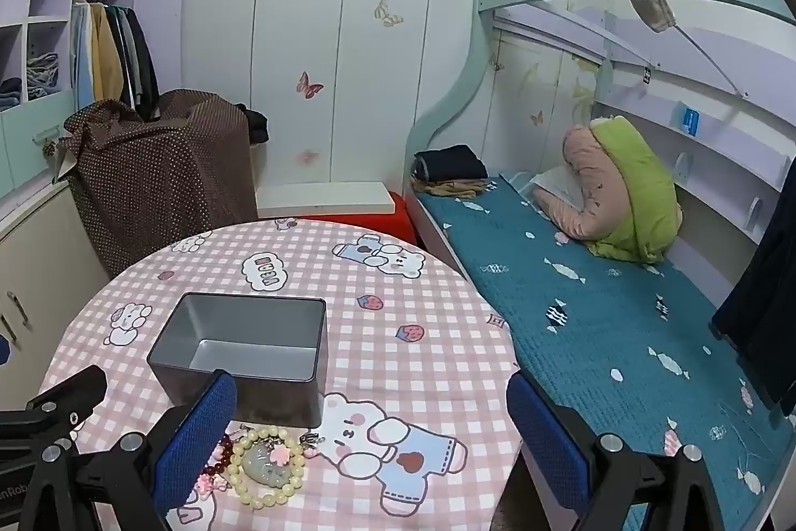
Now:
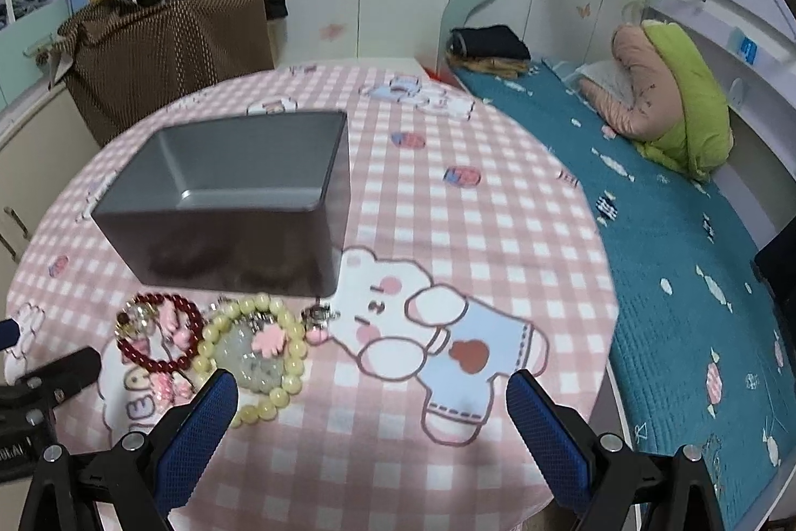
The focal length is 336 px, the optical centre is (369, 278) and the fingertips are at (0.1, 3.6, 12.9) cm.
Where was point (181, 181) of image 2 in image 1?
[200, 332]
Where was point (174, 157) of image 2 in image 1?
[197, 315]
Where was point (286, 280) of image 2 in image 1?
[287, 416]
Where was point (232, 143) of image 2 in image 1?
[242, 313]
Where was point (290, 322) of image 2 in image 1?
[293, 444]
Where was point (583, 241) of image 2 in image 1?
[501, 373]
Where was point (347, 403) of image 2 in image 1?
[332, 493]
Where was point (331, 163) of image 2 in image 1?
[316, 348]
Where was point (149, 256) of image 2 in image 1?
[181, 390]
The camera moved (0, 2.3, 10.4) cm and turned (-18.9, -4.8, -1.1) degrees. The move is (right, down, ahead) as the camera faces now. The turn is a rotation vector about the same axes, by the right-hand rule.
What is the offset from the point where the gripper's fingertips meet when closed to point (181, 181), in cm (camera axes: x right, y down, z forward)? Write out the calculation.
Match in image 1: (200, 332)
Lens distortion: too large to triangulate
Depth by eye ≈ 23.3 cm
Right of the camera ≈ -15.2 cm
Down from the camera ≈ -7.9 cm
Offset = (right, down, depth) - fingertips = (-15.2, -7.9, 23.3) - (0.1, 3.6, 12.9) = (-15.3, -11.5, 10.4) cm
Would closing now pinch that exact spot? no
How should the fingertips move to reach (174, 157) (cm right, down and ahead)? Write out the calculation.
Match in image 1: (197, 315)
Lens distortion: too large to triangulate
Depth by eye ≈ 21.3 cm
Right of the camera ≈ -14.9 cm
Down from the camera ≈ -9.3 cm
Offset = (right, down, depth) - fingertips = (-14.9, -9.3, 21.3) - (0.1, 3.6, 12.9) = (-15.0, -12.9, 8.4) cm
Would closing now pinch that exact spot? no
